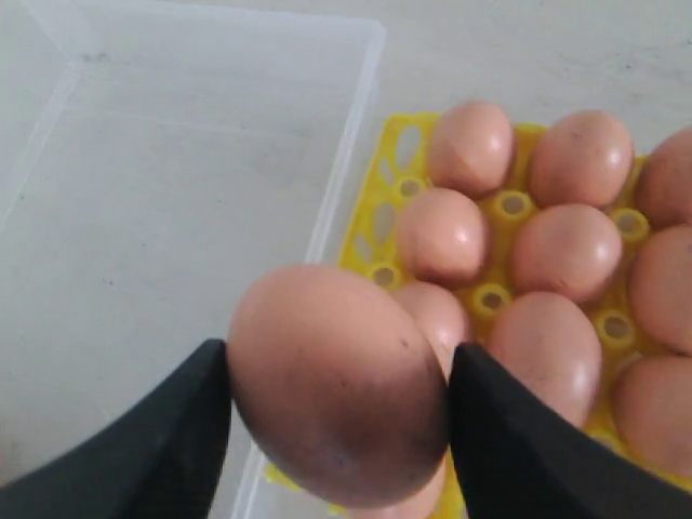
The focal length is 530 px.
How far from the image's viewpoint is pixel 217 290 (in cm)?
30.2

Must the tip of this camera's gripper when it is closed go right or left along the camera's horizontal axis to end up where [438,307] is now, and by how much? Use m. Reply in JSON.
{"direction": "right", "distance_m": 0.038}

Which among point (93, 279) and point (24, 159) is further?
point (24, 159)

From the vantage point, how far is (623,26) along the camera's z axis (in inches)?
13.14

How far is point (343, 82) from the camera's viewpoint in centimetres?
35.0

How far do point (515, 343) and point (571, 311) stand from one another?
0.077 feet

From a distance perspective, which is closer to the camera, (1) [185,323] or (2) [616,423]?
(2) [616,423]

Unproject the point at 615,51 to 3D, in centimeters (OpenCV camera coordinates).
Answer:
(16.5, -11.3, 32.7)

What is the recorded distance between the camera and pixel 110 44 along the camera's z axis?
1.300 feet

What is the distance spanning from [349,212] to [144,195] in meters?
0.139

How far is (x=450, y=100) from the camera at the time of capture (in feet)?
1.088

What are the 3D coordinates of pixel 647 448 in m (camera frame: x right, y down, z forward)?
(0.106, 0.074, 0.189)

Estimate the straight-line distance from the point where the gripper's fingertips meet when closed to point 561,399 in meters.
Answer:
0.110

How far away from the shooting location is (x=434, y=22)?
36.0 centimetres

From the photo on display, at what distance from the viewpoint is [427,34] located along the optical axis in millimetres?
356

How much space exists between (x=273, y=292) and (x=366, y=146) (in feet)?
0.745

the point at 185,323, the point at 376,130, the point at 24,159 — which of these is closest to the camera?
the point at 185,323

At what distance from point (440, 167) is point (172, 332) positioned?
17.1cm

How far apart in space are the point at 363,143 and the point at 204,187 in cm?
10.2

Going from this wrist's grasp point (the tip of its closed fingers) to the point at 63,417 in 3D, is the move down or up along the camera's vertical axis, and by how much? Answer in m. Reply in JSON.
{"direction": "down", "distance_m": 0.064}

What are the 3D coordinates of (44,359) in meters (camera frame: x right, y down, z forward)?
(-0.168, 0.068, 0.301)

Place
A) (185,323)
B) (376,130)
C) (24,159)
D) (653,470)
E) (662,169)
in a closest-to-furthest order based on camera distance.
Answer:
(653,470) → (662,169) → (185,323) → (376,130) → (24,159)

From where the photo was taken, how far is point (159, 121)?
35.9cm

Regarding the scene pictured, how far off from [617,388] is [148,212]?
0.268 metres

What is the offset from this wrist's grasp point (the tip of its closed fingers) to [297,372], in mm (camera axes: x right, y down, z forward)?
(-8, -8, -24)

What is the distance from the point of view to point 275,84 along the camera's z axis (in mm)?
358

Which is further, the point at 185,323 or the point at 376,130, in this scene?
the point at 376,130
